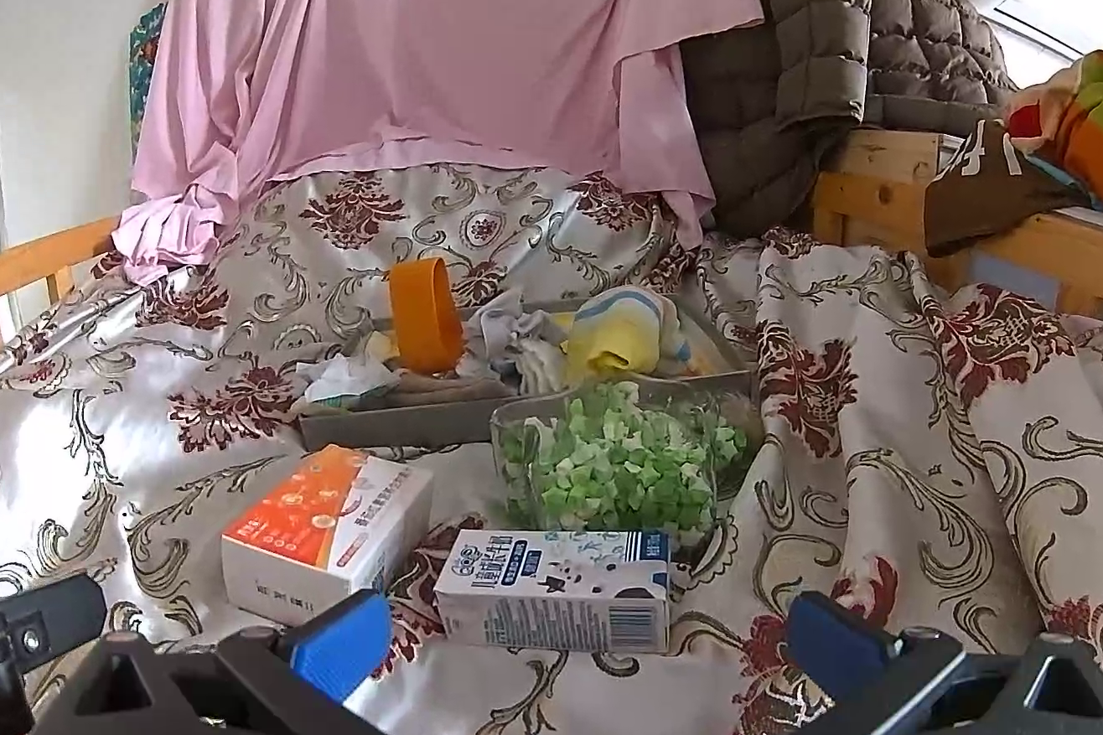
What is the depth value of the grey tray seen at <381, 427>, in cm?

Around 44.5 centimetres.

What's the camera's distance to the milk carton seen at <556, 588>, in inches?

11.2 inches from the camera.

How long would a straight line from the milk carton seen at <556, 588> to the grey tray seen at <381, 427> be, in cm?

Roughly 22.8 centimetres.

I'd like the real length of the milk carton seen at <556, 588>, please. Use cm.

Probably 11.1 centimetres.

